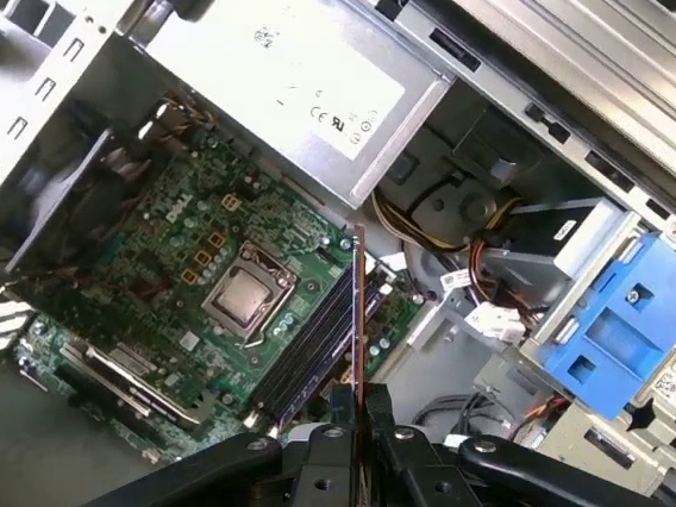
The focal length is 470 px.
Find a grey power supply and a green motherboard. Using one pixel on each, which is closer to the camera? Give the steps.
Grey power supply: pixel (286, 74), depth ~ 22.7 cm
Green motherboard: pixel (167, 258), depth ~ 37.7 cm
Depths: 22.7 < 37.7
Closer: grey power supply
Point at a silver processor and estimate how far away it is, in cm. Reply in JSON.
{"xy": [250, 299], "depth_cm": 37.3}
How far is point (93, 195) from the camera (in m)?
0.262
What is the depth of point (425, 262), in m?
0.386
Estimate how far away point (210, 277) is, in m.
0.376
